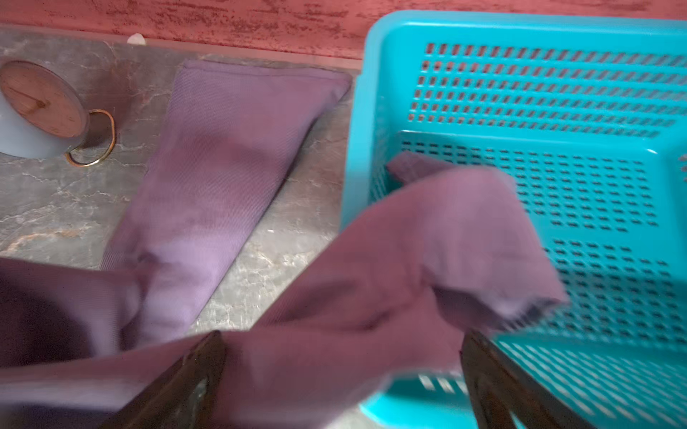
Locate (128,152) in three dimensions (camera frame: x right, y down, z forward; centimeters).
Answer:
(-25.4, -6.3, 29.1)

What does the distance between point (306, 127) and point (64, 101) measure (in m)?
0.255

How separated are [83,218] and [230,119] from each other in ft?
0.630

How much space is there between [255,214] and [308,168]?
76 millimetres

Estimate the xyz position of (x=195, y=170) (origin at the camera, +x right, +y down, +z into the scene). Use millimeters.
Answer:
(-167, -42, 280)

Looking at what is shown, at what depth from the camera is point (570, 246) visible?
236mm

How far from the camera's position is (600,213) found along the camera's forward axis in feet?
0.800

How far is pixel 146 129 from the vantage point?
0.981ft

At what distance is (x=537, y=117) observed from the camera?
248 mm

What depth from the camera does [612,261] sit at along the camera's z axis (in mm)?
231

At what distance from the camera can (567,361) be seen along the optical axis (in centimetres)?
18.9

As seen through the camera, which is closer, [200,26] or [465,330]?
[465,330]

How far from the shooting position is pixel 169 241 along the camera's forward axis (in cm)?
25.8

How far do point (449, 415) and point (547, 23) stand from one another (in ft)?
0.856

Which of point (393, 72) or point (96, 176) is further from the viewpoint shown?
point (96, 176)

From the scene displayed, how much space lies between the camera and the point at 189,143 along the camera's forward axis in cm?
29.1

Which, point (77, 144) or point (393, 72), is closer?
point (393, 72)

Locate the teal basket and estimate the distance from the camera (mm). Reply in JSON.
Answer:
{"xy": [557, 111], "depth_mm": 239}
